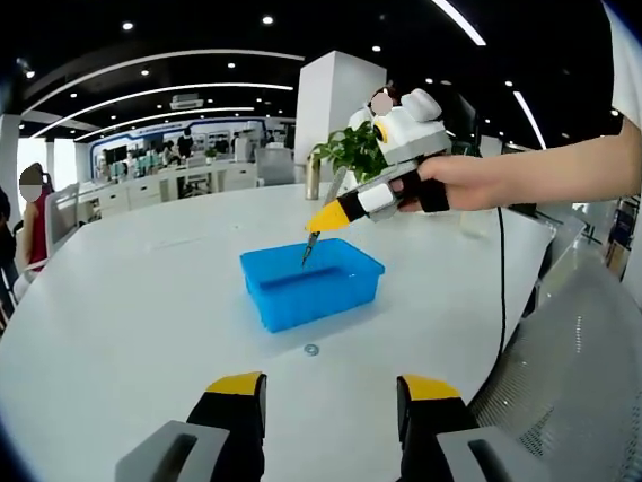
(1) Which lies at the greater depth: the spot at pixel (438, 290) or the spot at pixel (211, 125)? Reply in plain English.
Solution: Depth comparison of the spot at pixel (438, 290) and the spot at pixel (211, 125): the farther is the spot at pixel (211, 125).
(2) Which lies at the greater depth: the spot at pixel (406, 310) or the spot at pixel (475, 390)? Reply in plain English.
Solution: Of the two, the spot at pixel (406, 310) and the spot at pixel (475, 390), the farther is the spot at pixel (406, 310).
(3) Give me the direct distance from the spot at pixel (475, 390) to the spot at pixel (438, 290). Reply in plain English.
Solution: Between the spot at pixel (475, 390) and the spot at pixel (438, 290), the distance is 200 millimeters.
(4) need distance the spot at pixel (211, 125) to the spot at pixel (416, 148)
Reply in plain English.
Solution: A straight line from the spot at pixel (211, 125) to the spot at pixel (416, 148) would be 5374 millimeters long.
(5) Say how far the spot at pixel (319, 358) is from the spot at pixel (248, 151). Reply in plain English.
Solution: Between the spot at pixel (319, 358) and the spot at pixel (248, 151), the distance is 3318 millimeters.
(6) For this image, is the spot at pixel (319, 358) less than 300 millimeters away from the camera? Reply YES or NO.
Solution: YES.
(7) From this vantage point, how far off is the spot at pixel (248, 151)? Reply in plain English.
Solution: The camera is separated from the spot at pixel (248, 151) by 3070 millimeters.
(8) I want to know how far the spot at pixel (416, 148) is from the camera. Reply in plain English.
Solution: The estimated depth of the spot at pixel (416, 148) from the camera is 213 millimeters.
